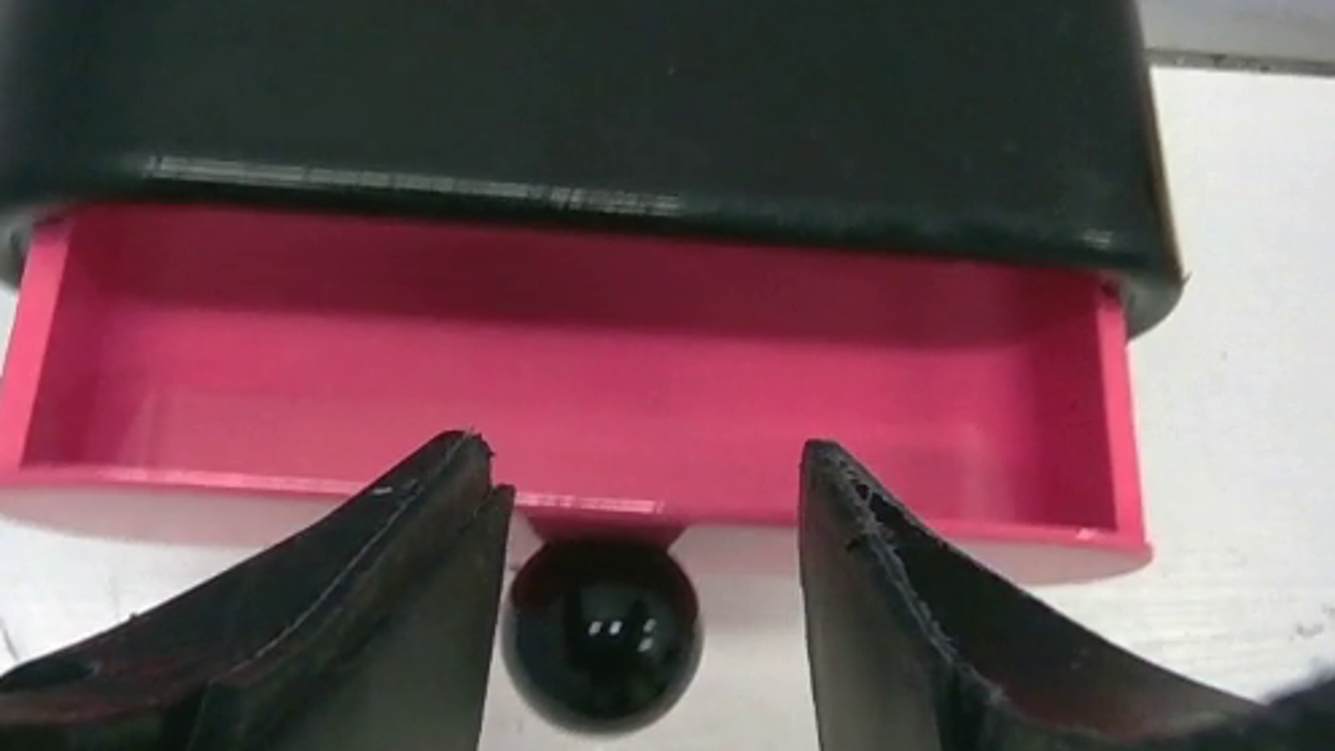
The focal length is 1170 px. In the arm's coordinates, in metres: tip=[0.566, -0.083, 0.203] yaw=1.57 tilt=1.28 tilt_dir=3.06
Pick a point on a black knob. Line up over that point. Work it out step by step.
Black knob: at (606, 636)
Spot straight below the gripper: (612, 500)
Error right in the picture ≈ 0.000 m
Error up in the picture ≈ -0.018 m
Picture right, in the arm's axes = (cos(yaw), sin(yaw)) = (cos(1.57), sin(1.57)) = (0.001, 1.000)
Picture up, in the arm's axes = (-sin(yaw), cos(yaw)) = (-1.000, 0.001)
Move = error right · picture right + error up · picture up = 0.000 · (0.001, 1.000) + (-0.018) · (-1.000, 0.001) = (0.018, 0.000) m
Goal = tip + move = (0.566, -0.083) + (0.018, 0.000) = (0.584, -0.083) m
Length of the move = √(0.018² + 0.000²) = 0.018 m
Already lined up (within 0.02 m)? 0.018 < 0.02, so yes
